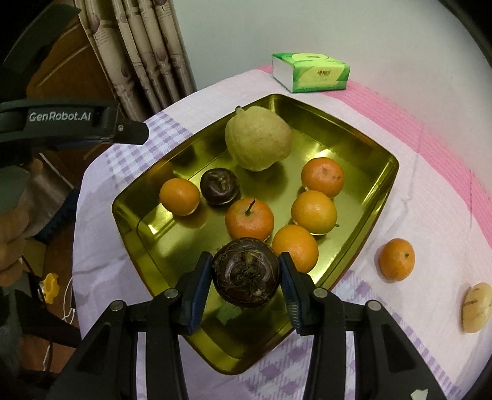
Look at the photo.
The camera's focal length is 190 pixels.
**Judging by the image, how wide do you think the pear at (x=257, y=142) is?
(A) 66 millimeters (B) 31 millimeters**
A

